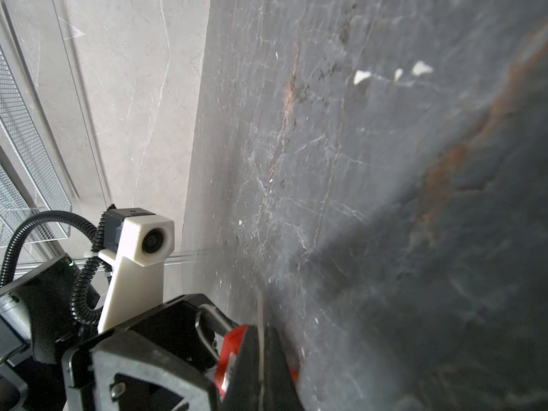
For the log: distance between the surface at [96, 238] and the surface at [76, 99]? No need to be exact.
43 centimetres
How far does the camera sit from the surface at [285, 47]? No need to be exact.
15 centimetres
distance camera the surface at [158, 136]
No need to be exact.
54 centimetres
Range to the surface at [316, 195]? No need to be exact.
12 centimetres
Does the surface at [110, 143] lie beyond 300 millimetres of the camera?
yep
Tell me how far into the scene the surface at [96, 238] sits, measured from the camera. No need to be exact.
16 centimetres
